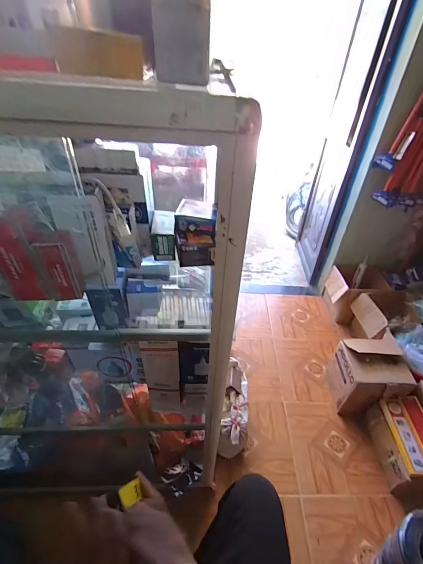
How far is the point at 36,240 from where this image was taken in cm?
55.5

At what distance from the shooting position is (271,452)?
1.135m

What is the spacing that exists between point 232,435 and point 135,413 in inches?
14.29

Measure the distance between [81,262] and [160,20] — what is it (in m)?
0.400

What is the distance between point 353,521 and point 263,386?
2.055ft

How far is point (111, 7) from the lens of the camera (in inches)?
16.13

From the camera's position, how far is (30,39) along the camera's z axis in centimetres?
42.6

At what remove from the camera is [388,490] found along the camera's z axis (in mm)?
1011

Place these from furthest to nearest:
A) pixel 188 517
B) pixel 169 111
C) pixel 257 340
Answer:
pixel 257 340 > pixel 188 517 > pixel 169 111

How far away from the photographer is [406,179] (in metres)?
1.523

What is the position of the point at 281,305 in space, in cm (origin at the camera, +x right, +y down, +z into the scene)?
(45.3, 17.1, 191.1)

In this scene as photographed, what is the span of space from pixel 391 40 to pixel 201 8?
1550 mm

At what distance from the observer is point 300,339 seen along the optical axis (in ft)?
5.331

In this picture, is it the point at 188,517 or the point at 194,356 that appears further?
the point at 188,517

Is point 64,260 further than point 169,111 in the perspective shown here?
Yes

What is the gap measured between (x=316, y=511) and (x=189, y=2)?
53.03 inches

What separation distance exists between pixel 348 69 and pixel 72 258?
6.723 feet

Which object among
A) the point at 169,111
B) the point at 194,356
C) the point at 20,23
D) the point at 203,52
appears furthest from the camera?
the point at 194,356

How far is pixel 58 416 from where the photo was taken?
0.979 metres

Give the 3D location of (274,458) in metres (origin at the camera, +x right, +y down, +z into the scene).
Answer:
(0.260, 0.729, 1.119)

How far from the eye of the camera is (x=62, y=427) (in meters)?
0.966

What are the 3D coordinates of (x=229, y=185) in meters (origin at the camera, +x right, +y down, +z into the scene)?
(0.022, -0.106, 0.372)

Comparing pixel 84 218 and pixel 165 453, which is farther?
pixel 165 453
